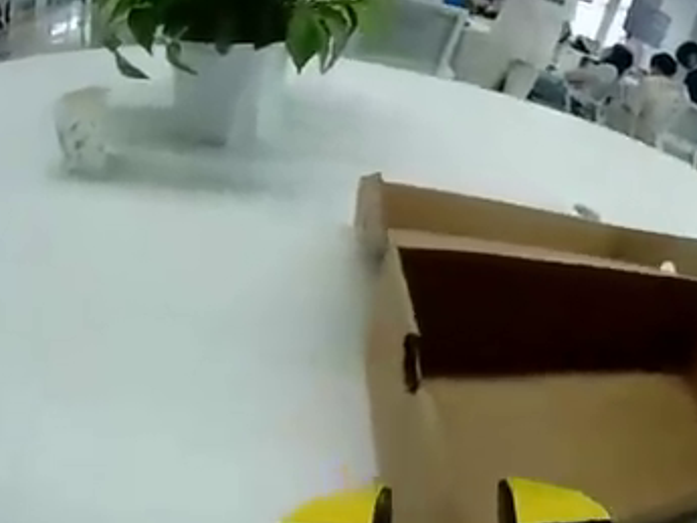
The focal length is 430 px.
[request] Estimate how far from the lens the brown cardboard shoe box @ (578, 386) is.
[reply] approximately 26.5cm
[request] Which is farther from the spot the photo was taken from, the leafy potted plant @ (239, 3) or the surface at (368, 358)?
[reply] the leafy potted plant @ (239, 3)
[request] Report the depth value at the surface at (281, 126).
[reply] approximately 55.6cm
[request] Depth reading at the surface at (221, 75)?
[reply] approximately 42.4cm
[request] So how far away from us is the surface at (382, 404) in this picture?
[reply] approximately 21.1cm
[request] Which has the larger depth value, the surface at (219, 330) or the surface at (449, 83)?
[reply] the surface at (449, 83)
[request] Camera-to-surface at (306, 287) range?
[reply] approximately 31.7cm
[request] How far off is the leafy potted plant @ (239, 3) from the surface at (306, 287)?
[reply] approximately 28.4cm
